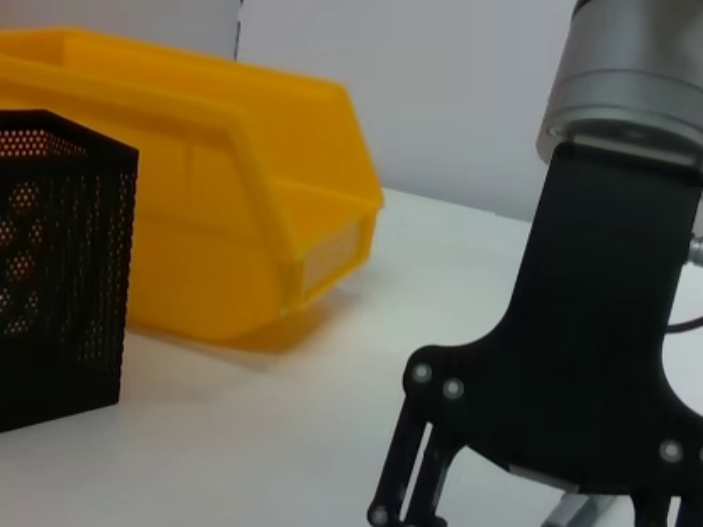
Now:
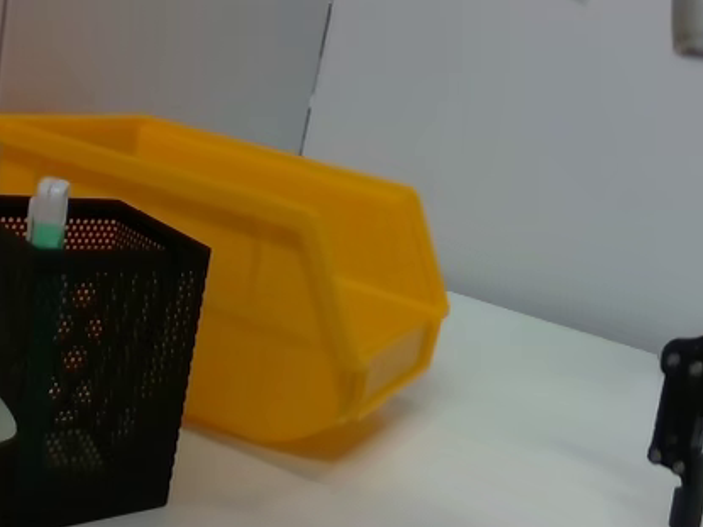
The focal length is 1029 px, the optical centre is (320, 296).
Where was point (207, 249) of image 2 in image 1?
[135, 151]
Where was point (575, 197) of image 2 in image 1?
[507, 86]
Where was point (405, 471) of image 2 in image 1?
[349, 358]
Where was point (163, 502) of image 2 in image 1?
[115, 400]
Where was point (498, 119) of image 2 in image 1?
[428, 12]
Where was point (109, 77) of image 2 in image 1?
out of view
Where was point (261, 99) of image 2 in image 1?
[189, 5]
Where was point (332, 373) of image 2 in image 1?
[271, 268]
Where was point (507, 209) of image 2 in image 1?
[442, 103]
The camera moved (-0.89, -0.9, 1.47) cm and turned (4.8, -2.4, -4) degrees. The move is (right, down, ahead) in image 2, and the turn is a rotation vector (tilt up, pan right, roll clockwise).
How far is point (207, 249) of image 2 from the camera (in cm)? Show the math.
Match in image 1: (135, 151)
Lens distortion: small
Without the rotation = (135, 151) rotated by (-4.8, 2.4, 4) degrees = (188, 228)
Shift in y = 228 - 249 = -21 px
Pixels from centre = 228 - 296 = -68 px
Depth = (focal length * move down - pixels from centre * move ahead) / shift = (1029 * (-0.9) - (-68) * 1.47) / (-21) = (-926.1 - (-99.96)) / (-21) = -826.14 / (-21) = 39.3 cm
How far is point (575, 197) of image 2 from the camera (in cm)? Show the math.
Match in image 1: (507, 86)
Lens distortion: small
Without the rotation = (507, 86) rotated by (-4.8, 2.4, 4) degrees = (560, 188)
Shift in x = 560 - 575 = -15 px
Pixels from centre = 560 - 320 = 240 px
Depth = (focal length * move right - pixels from centre * move ahead) / shift = (1029 * (-0.89) - 240 * 1.47) / (-15) = (-915.81 - 352.8) / (-15) = -1268.61 / (-15) = 84.6 cm
